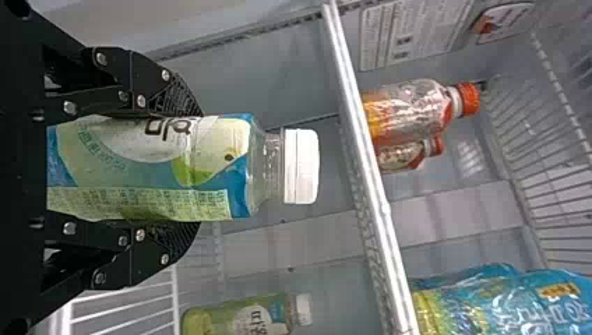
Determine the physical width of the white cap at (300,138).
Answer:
~0.7 inches
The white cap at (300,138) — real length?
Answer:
~1.5 inches
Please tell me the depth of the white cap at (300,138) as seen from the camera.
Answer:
~6.3 inches
